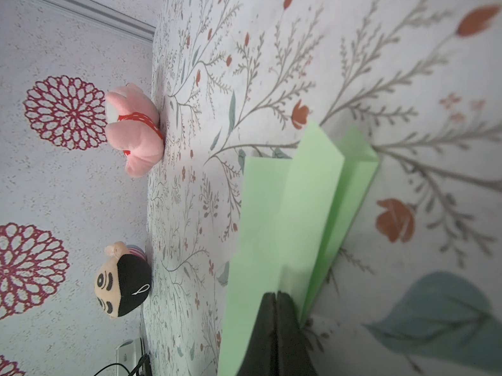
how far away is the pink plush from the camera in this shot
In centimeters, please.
Roughly 33 cm.
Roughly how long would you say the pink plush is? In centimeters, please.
Roughly 16 cm.
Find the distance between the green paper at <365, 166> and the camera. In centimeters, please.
Roughly 7 cm.
